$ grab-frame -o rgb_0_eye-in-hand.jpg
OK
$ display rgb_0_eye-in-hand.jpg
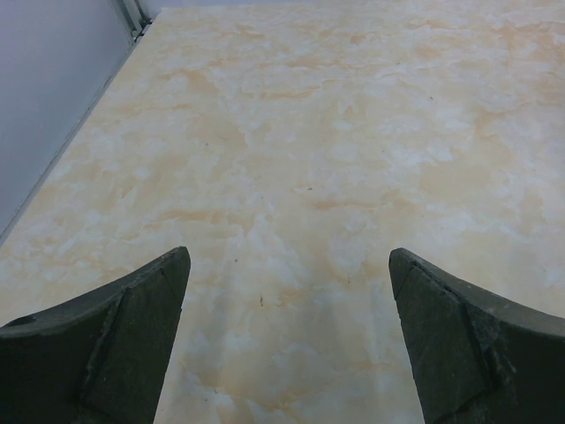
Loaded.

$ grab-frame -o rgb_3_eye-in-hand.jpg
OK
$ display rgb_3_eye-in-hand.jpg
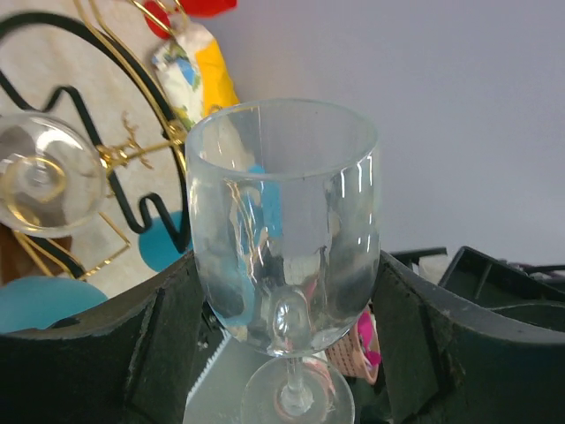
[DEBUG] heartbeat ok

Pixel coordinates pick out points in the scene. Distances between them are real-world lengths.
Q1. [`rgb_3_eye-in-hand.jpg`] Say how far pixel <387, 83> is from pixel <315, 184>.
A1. Best guess: 766 mm.

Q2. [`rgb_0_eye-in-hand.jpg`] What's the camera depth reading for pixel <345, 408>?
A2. The camera is 177 mm from pixel <345, 408>.

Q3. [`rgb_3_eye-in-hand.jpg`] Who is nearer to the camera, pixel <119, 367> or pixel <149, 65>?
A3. Pixel <119, 367>, it seems.

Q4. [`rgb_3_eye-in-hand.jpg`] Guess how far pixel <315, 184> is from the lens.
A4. It's roughly 95 mm from the lens.

